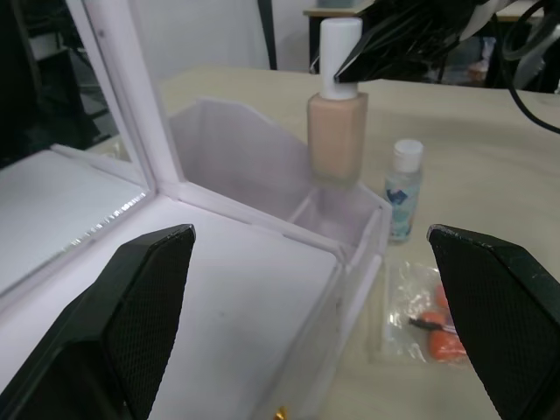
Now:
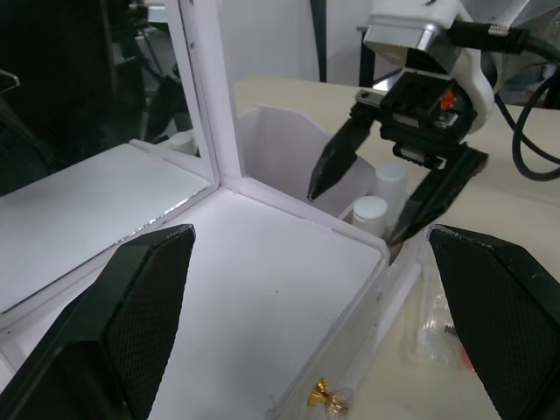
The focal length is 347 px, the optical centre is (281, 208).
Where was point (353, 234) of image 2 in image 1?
[306, 238]
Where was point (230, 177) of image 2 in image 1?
[167, 183]
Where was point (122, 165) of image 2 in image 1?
[42, 177]
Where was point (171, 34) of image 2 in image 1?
[76, 23]
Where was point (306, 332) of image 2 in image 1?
[259, 360]
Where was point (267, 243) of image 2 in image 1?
[212, 256]
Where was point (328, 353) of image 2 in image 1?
[286, 377]
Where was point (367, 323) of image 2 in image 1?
[329, 332]
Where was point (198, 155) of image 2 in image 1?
[129, 160]
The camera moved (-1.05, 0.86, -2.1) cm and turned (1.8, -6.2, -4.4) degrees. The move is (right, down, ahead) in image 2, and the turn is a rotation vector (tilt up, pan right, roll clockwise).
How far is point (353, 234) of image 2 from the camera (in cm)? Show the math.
In image 1: (306, 238)
Lens distortion: small
Corrected for the turn = (306, 238) rotated by (-1.8, 6.2, 4.4) degrees = (341, 253)
Disparity in y = 253 - 234 = 19 px
Pixels from centre = 253 - 208 = 45 px
Depth = (focal length * move down - pixels from centre * move ahead) / disparity = (347 * 0.86 - 45 * (-2.1)) / 19 = (298.42 - (-94.5)) / 19 = 392.92 / 19 = 20.7 cm
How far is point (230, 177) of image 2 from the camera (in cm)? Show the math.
In image 1: (167, 183)
Lens distortion: small
Corrected for the turn = (167, 183) rotated by (-1.8, 6.2, 4.4) degrees = (209, 188)
Disparity in x = 209 - 230 = -21 px
Pixels from centre = 209 - 281 = -72 px
Depth = (focal length * move right - pixels from centre * move ahead) / disparity = (347 * (-1.05) - (-72) * (-2.1)) / (-21) = (-364.35 - 151.2) / (-21) = -515.55 / (-21) = 24.5 cm
